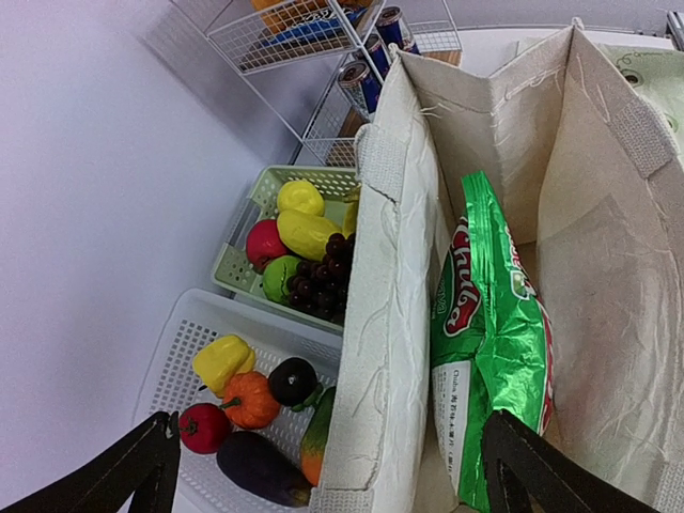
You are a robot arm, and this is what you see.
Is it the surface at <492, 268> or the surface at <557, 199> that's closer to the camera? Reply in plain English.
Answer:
The surface at <492, 268> is nearer the lens.
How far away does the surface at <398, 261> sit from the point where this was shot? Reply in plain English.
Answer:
Looks like 18.8 cm.
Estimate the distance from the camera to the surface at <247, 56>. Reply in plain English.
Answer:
Estimated at 42.8 cm.
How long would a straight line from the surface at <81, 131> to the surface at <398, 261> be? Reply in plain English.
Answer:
Around 43.1 cm, point to point.
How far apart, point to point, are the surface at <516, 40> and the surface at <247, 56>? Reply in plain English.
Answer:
About 50.1 cm.
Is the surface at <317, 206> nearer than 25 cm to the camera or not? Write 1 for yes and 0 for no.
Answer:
0
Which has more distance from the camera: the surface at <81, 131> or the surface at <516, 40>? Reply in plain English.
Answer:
I'd go with the surface at <516, 40>.
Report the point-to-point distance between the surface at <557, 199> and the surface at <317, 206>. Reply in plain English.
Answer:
Estimated: 36.6 cm.
